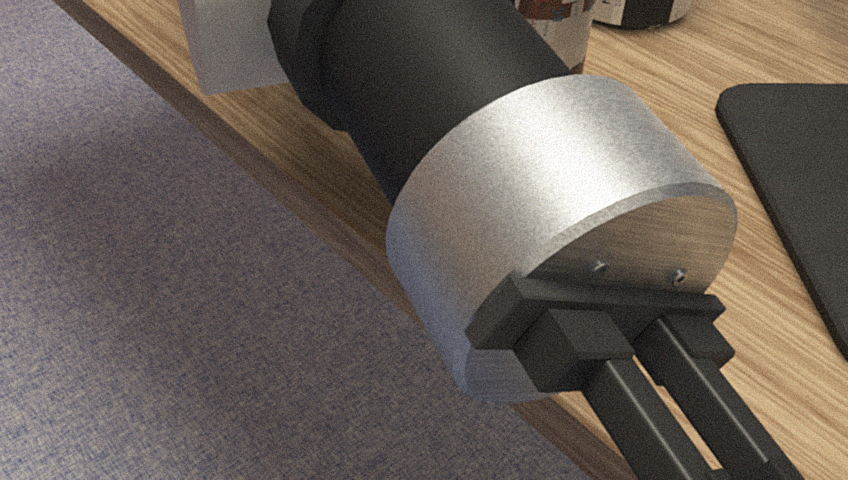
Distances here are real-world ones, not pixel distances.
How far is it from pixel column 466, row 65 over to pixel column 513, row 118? The Euclidean distance from pixel column 466, row 65 to pixel column 513, row 118 measures 0.031 m.
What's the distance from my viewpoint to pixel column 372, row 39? The range from the camera to pixel column 372, row 39 is 0.240 m.
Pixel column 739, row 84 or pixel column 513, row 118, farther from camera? Comparing how far pixel column 739, row 84 and pixel column 513, row 118 are from the camera, the farther is pixel column 739, row 84.
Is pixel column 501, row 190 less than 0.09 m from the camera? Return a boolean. False
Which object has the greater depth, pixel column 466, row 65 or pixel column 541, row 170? When pixel column 466, row 65 and pixel column 541, row 170 are compared by camera distance, the farther is pixel column 466, row 65.
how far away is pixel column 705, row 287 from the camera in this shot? Pixel column 705, row 287 is at a depth of 0.231 m.
